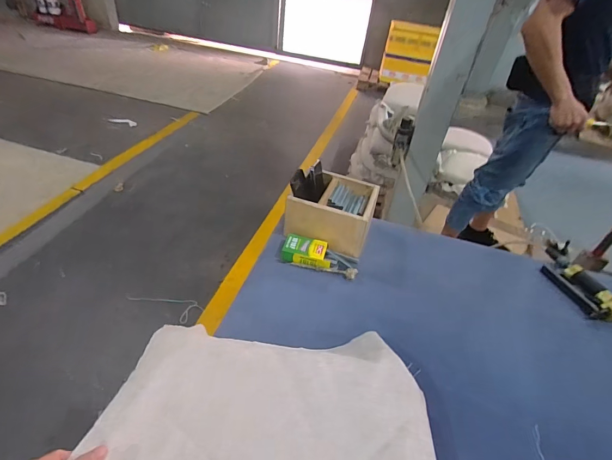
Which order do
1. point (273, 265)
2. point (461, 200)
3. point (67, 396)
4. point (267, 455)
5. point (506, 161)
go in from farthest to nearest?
point (67, 396)
point (461, 200)
point (506, 161)
point (273, 265)
point (267, 455)

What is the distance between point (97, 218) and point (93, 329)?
647mm

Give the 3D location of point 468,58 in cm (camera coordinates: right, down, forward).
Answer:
(54.9, -57.8, 119.2)

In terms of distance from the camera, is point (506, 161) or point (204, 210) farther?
point (204, 210)

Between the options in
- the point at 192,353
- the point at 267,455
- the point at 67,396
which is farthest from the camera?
the point at 67,396

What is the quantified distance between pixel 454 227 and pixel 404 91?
4.058 feet

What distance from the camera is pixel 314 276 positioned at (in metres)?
0.884

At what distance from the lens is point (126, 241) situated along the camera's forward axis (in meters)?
1.948

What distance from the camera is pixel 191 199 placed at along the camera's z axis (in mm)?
2301

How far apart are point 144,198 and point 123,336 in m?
0.875

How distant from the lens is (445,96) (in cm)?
129.3

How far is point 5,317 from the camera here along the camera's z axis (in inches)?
64.01

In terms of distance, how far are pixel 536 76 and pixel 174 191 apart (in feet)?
6.588

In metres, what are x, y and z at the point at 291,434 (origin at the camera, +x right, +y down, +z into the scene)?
(-0.023, 0.309, 0.534)

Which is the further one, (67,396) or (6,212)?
(6,212)

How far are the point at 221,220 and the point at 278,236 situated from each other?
1.288 m

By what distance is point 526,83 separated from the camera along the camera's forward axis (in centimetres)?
116.3

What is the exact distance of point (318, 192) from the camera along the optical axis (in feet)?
3.298

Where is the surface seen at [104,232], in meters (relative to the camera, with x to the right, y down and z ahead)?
(-1.117, 0.014, 1.954)

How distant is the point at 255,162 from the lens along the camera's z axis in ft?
8.723

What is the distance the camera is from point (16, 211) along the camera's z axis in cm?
211.7

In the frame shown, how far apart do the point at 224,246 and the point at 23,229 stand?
3.655 ft

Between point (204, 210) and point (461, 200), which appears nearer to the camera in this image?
point (461, 200)
